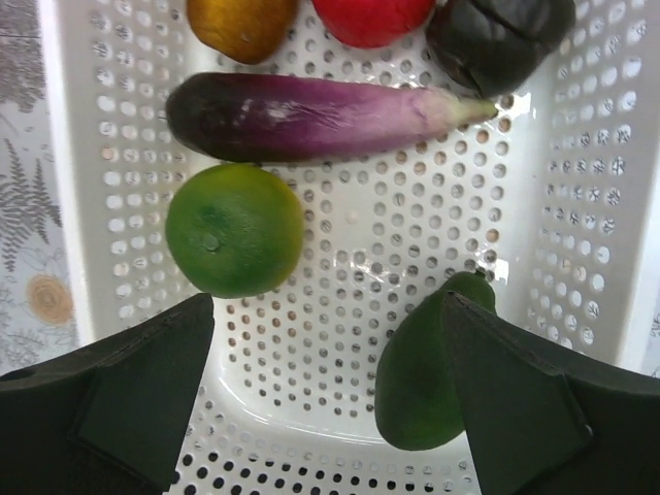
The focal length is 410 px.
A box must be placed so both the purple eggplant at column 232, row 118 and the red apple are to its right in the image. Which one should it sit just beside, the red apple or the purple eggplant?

The purple eggplant

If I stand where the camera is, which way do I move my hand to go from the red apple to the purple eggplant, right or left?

Left

